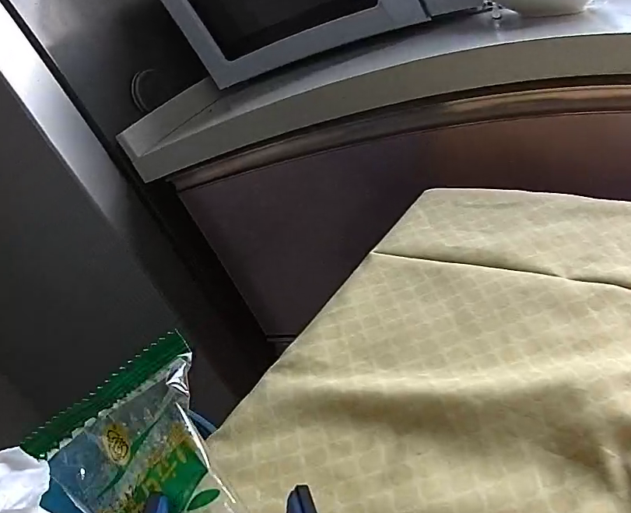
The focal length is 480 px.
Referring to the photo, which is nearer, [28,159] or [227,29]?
[28,159]

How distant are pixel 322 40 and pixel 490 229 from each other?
0.469 meters

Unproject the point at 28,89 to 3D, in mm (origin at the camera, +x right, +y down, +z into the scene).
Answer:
(-358, -251, 532)

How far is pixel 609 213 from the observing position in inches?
10.69

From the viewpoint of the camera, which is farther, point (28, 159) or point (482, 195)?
point (28, 159)

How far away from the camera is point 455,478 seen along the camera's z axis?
170 millimetres

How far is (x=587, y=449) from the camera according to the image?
154mm

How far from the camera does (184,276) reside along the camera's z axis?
0.719m

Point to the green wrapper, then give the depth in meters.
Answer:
(144, 465), 0.107 meters

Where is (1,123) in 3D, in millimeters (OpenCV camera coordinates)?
(-417, -218, 554)

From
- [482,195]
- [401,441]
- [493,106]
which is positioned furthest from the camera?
[493,106]

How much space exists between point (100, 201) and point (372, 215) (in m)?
0.359

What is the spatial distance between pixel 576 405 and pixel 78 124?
0.650 m

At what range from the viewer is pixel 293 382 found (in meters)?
0.250

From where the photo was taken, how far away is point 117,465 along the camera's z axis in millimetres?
110

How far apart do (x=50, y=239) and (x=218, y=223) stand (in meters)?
0.282

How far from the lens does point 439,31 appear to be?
1.801 feet

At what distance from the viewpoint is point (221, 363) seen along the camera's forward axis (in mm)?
763
